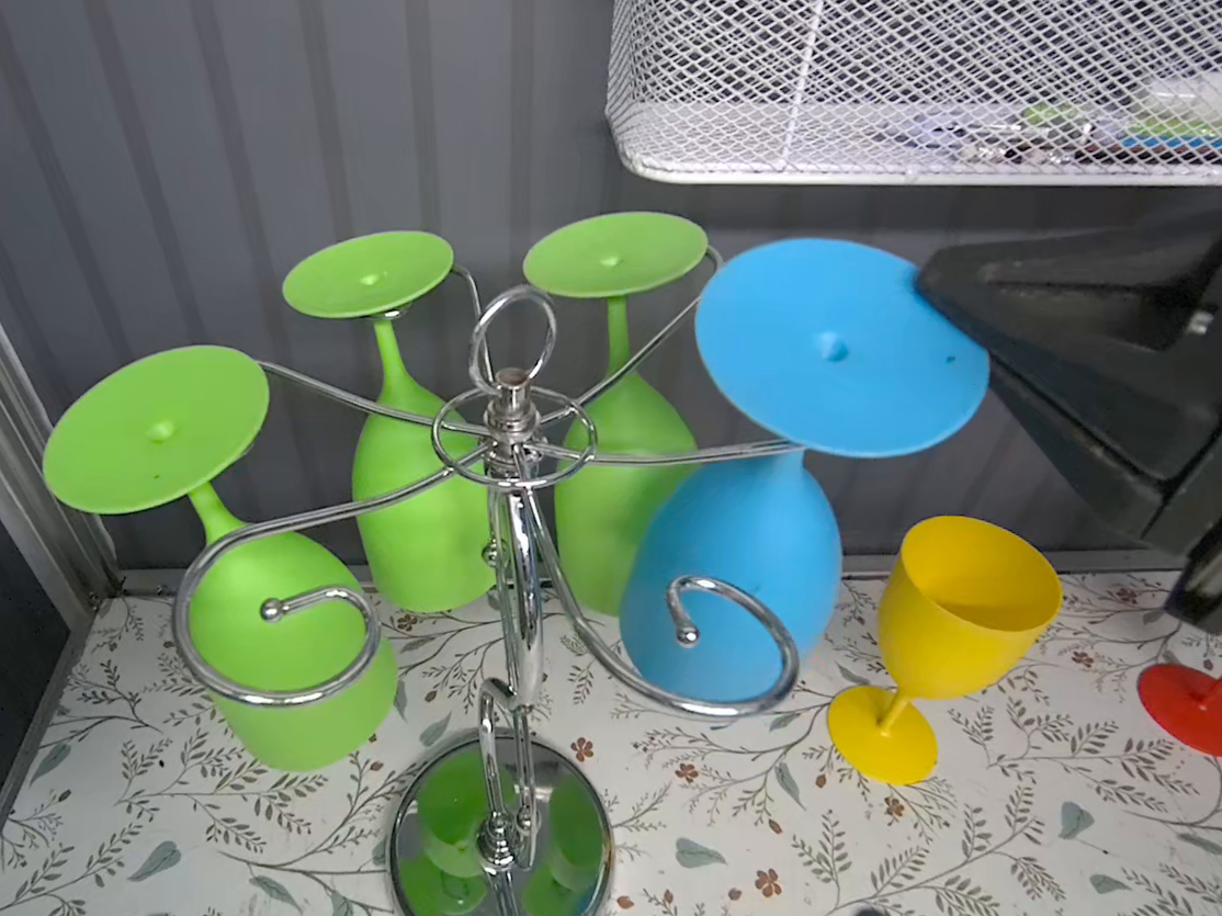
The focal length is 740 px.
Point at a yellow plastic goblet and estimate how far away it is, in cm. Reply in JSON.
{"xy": [950, 577], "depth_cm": 45.8}
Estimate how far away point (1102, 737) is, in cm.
53.7
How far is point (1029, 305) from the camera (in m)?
0.199
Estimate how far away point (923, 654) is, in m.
0.432
